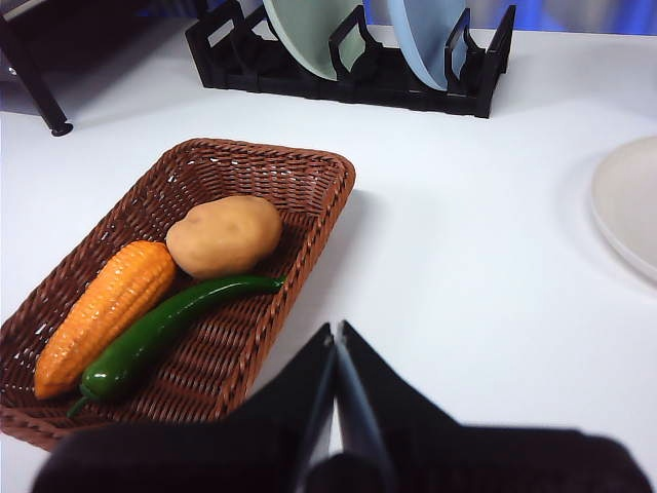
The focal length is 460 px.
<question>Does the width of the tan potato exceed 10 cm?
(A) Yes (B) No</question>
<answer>(B) No</answer>
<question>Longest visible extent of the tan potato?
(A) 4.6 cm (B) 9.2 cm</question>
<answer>(B) 9.2 cm</answer>
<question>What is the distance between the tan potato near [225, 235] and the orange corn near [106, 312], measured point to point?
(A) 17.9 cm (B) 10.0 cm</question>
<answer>(B) 10.0 cm</answer>
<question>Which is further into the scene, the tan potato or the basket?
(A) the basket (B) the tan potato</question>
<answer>(B) the tan potato</answer>
